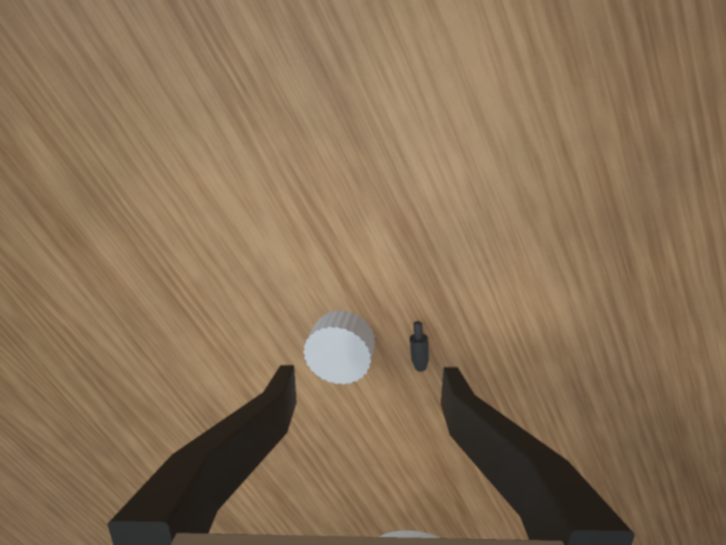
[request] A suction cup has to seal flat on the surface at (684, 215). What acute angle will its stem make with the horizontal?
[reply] 90 degrees
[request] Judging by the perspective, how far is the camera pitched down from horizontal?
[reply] 65 degrees
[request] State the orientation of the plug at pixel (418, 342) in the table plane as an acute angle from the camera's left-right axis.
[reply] 83 degrees
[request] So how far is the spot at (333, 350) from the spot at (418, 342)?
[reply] 52 mm
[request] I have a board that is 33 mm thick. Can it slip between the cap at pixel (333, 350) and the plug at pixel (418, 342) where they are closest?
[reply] nope
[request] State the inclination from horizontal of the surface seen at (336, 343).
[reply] 0 degrees
